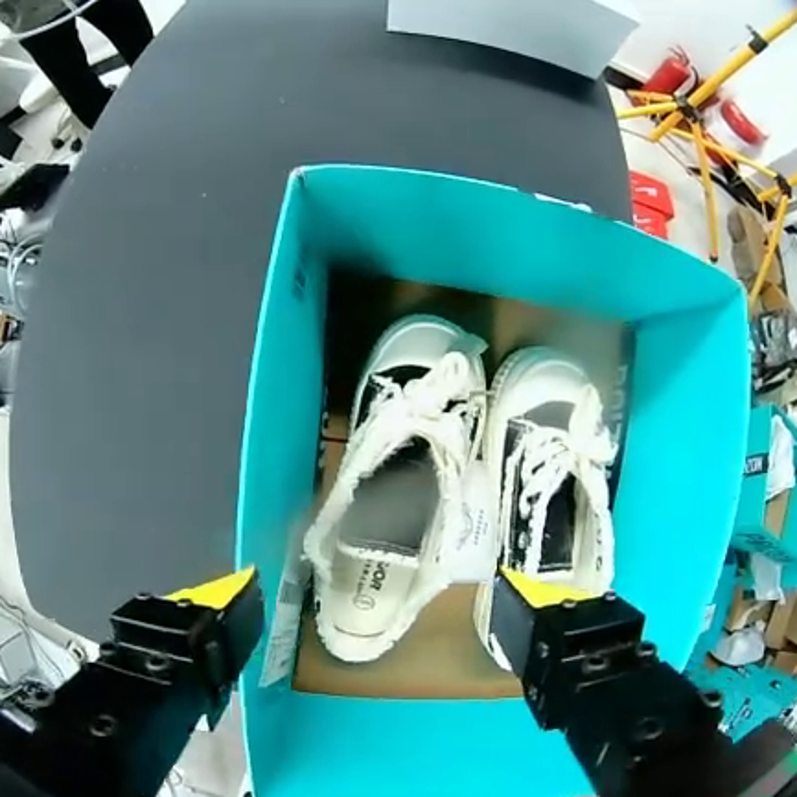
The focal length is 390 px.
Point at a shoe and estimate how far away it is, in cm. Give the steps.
Location: (389, 519)
Edges: (340, 471), (463, 514)
Size in pixels = √((463 - 340)² + (514 - 471)²) = 130 px
Physical size ≈ 7.5 cm
Depth = focal length · physical size / size in pixels = 390 · 7.5 / 130 = 22.5 cm
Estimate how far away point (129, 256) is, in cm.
29.6
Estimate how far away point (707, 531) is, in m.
0.18
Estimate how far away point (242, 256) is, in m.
0.30
